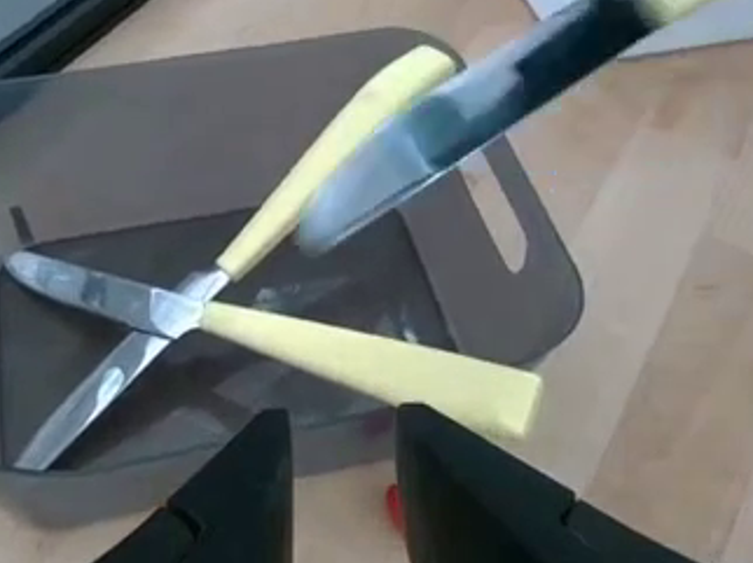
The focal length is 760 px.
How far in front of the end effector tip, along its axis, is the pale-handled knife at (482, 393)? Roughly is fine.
8 centimetres

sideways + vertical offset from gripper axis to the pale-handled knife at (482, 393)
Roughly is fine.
Right by 5 centimetres and down by 4 centimetres

